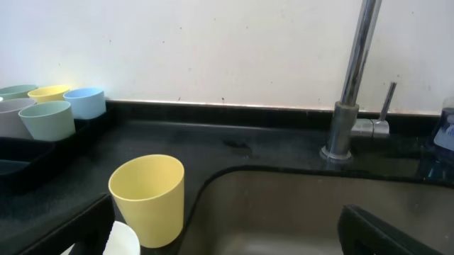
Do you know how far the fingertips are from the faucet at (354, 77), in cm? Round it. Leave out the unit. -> 35
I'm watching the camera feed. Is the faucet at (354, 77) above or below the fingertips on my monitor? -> above
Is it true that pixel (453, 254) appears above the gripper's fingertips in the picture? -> no
